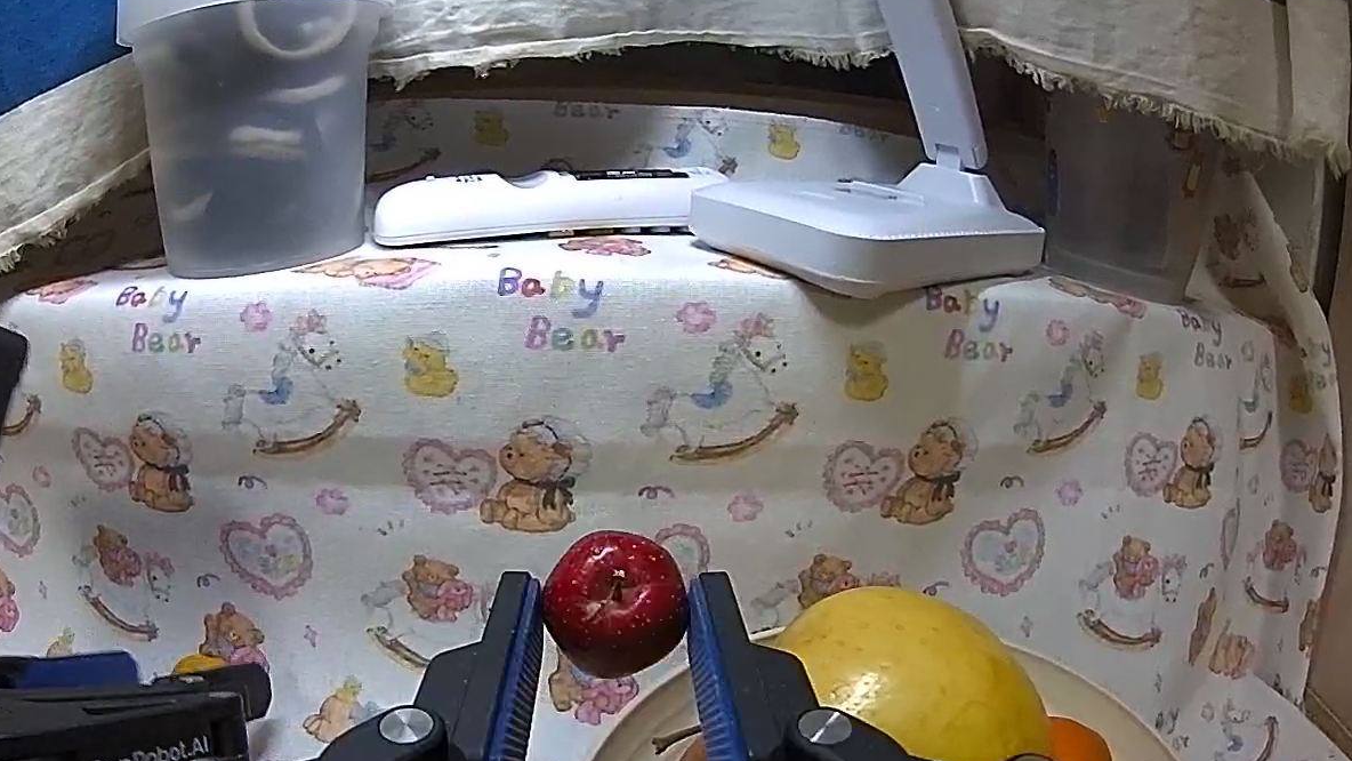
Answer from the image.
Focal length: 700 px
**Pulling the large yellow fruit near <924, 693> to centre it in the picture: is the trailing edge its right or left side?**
Right

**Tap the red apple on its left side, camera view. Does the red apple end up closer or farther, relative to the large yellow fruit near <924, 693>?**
Closer

